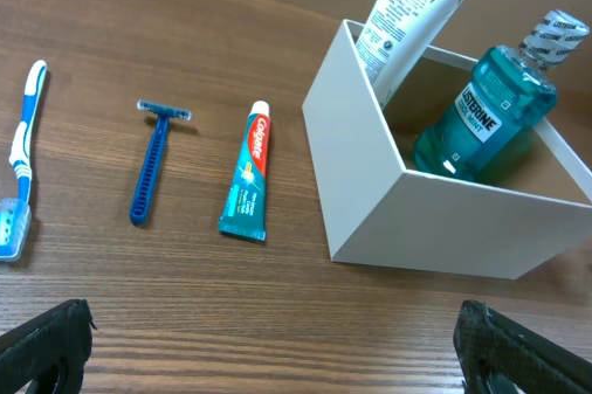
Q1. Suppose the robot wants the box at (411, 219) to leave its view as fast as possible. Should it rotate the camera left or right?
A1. Left.

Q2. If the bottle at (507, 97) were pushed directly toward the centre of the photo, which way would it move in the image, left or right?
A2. Left.

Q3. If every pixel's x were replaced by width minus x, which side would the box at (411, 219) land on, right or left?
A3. Left.

